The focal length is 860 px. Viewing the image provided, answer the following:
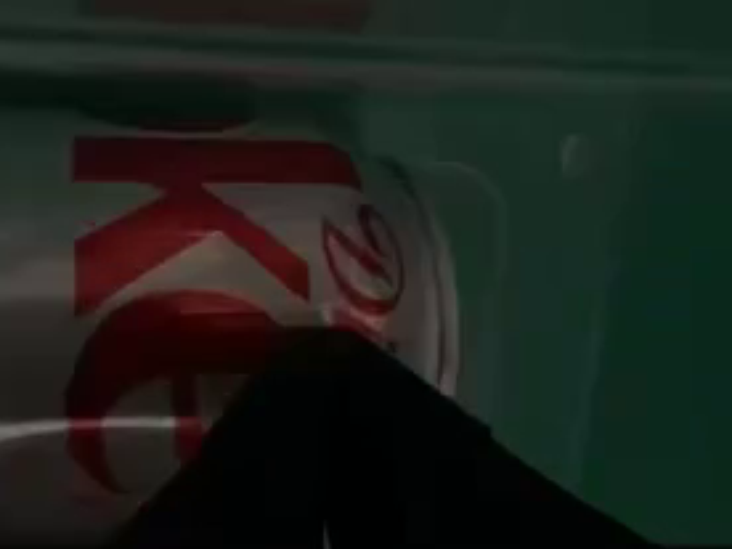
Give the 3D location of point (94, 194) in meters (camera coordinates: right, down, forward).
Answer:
(-0.036, -0.010, 0.108)

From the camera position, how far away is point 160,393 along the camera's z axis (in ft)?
0.35

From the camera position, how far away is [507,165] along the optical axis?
0.582ft

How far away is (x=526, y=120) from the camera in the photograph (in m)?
0.18

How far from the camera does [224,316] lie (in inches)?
4.29

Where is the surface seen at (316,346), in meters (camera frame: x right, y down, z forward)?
(-0.006, 0.008, 0.100)

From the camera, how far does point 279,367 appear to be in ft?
0.30

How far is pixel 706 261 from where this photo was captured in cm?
20.2

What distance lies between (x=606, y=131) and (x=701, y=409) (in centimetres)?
7.0

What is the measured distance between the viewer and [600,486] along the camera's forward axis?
7.83 inches

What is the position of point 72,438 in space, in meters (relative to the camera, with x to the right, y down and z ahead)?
(-0.037, 0.021, 0.106)

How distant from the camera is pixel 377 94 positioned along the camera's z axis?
0.17m

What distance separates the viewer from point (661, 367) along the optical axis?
0.20 meters
